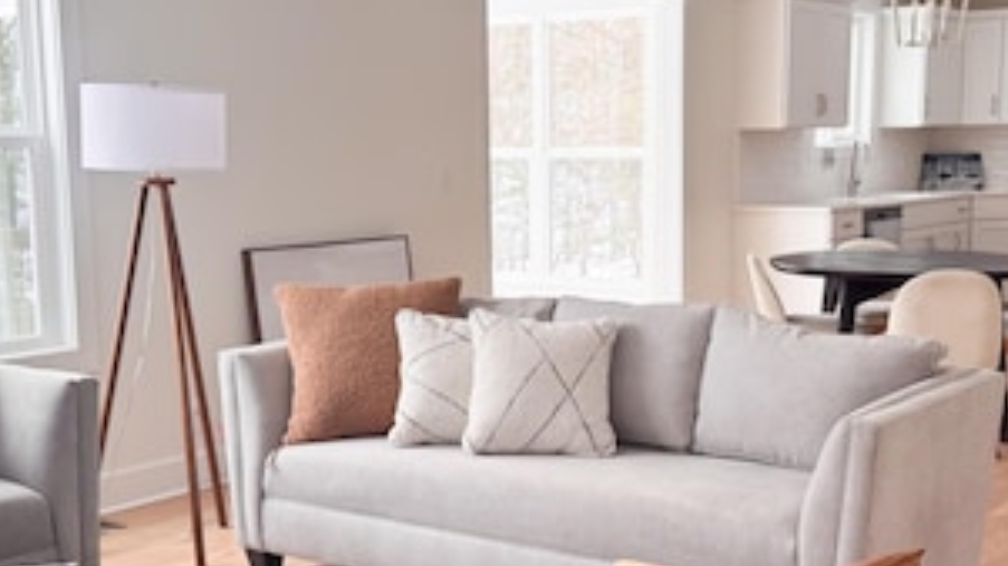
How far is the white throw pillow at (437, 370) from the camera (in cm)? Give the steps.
Endpoints: (436, 313), (429, 446)
Real size ≈ 37.5 cm
Size in the image = √((436 - 429)² + (446 - 313)²) = 133 px
Focal length ≈ 1490 px
Distance from the camera = focal length × real size / size in the image = 1490 × 37.5 / 133 = 420.1 cm
